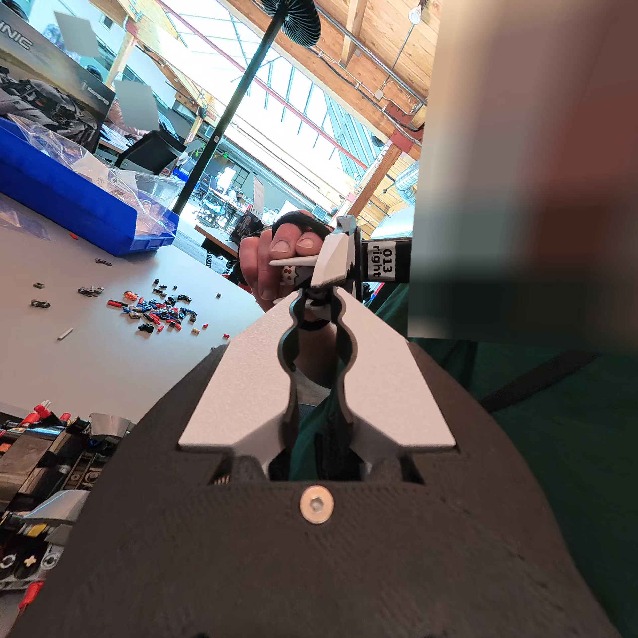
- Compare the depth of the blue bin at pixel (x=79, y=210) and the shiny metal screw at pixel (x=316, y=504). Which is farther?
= blue bin
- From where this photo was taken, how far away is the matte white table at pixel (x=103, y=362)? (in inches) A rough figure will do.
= 11
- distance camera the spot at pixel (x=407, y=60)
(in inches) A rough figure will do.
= 128
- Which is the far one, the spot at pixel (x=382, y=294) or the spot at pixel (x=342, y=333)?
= spot at pixel (x=382, y=294)
